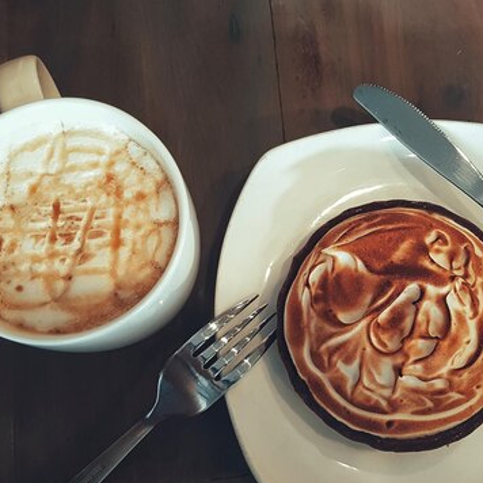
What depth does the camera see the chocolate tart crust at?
0.40 m
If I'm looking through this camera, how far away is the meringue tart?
0.39 m
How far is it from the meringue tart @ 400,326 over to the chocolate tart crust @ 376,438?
0.05 m
